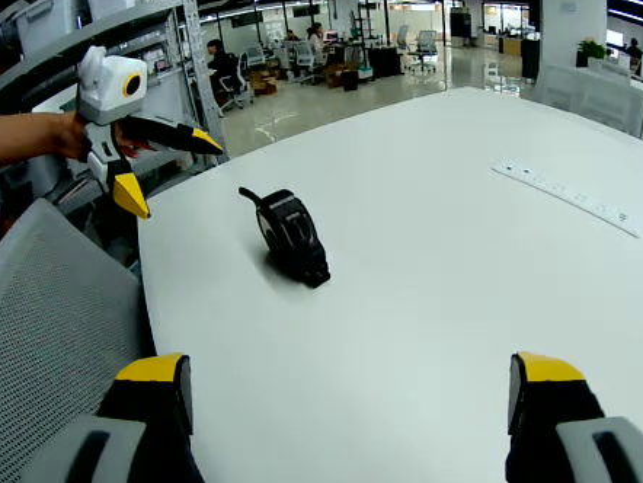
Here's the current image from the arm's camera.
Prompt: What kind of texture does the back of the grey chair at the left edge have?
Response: A fine mesh

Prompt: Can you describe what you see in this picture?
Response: A black tape measure and a white ruler lie on a white table, with a hand holding another gripper at the left, your own gripper's fingers at the bottom, and an office with people and chairs in the background.

Prompt: How much distance lies between the point at (406, 451) and the tape measure located at (293, 239), point to point? No need to be exact.
Response: Approximately 0.2 m.

Prompt: Which has more distance from the camera: the point at (317, 223) or the point at (495, 63)?
Response: The point at (495, 63).

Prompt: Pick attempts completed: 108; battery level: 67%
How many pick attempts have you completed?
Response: I have completed 108 pick attempts.

Prompt: From the camera, how far is the tape measure located at (293, 239)? No need to be exact.
Response: Approximately 0.3 m.

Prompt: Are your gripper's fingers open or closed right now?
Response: Your question's answer is that my gripper is open, with its fingers wide apart.

Prompt: What depth does the camera see the point at (477, 58) at? No need to be exact.
Response: Approximately 4.5 m.

